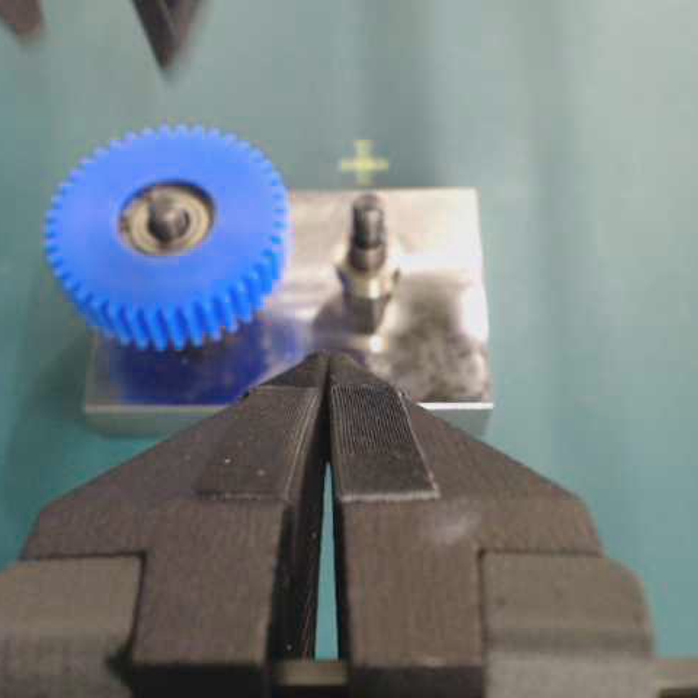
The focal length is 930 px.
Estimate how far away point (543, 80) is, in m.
0.444
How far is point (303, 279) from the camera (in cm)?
36.2
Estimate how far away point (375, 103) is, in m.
0.439
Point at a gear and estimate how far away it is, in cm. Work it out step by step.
Position in the image: (169, 233)
Edge pixels: (45, 237), (288, 237)
Size in pixels = 288 - 45 = 243 px
Physical size: about 8.4 cm
Depth = focal length * physical size / size in pixels = 930 * 8.4 / 243 = 32.1 cm
